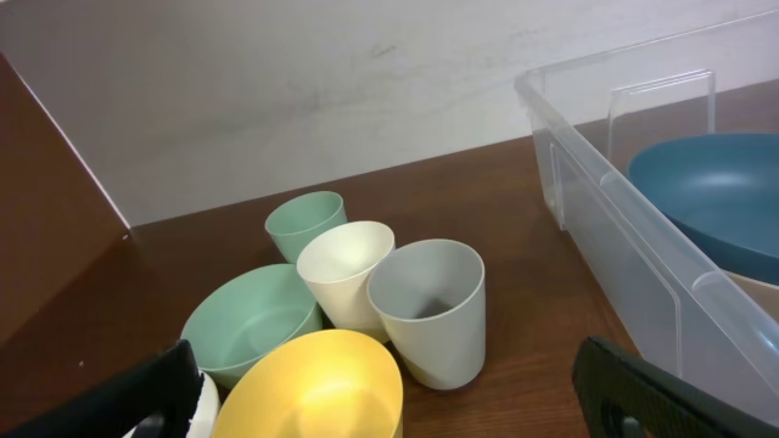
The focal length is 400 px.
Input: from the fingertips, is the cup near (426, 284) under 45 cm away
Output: yes
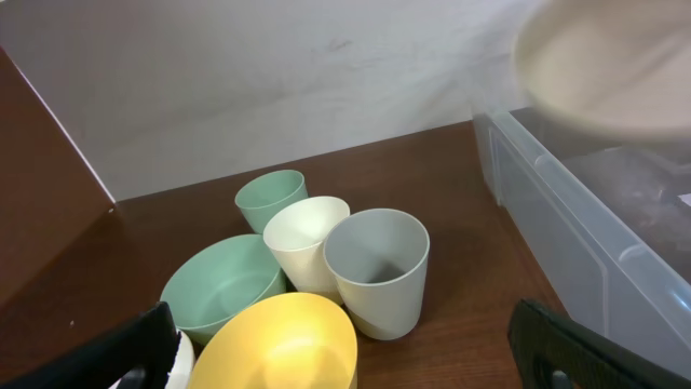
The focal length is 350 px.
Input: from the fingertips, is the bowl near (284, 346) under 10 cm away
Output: no
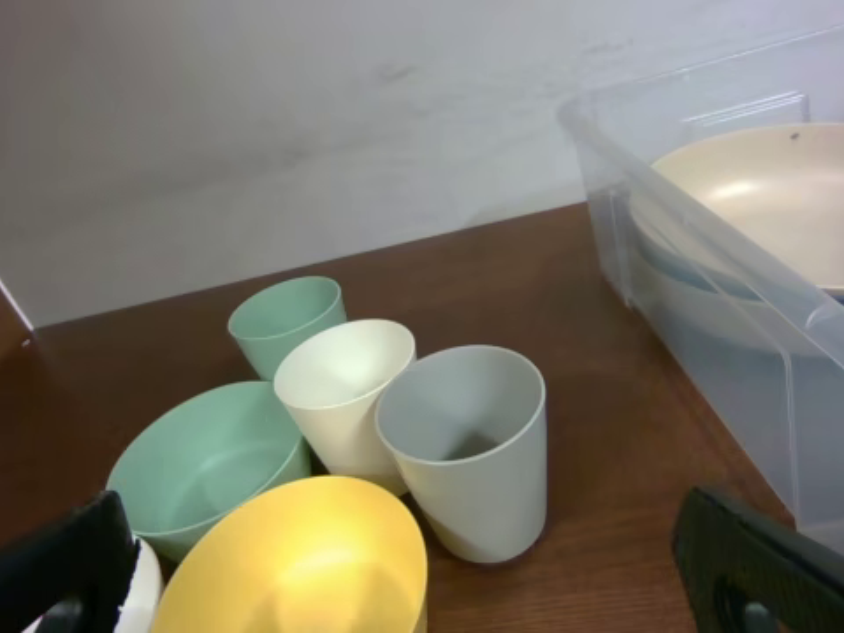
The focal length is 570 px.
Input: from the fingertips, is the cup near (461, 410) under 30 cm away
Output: yes
